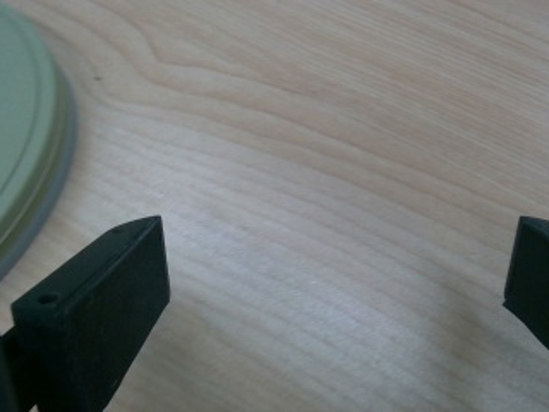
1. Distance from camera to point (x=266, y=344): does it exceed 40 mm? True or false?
True.
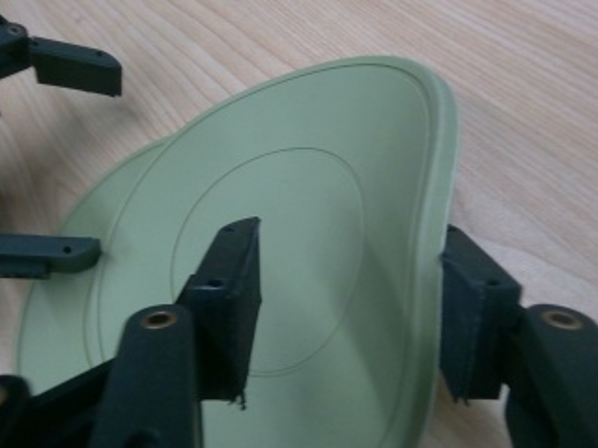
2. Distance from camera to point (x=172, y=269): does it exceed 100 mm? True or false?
True.
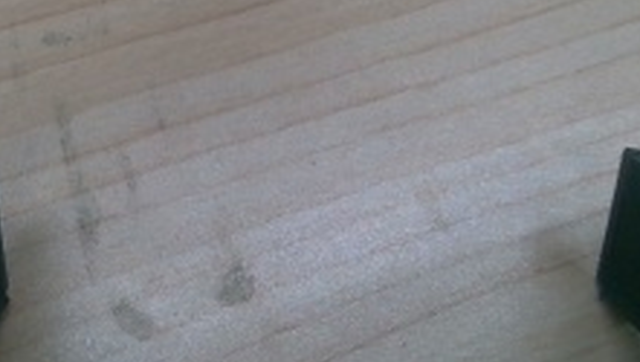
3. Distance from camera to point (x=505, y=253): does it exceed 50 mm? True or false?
True.
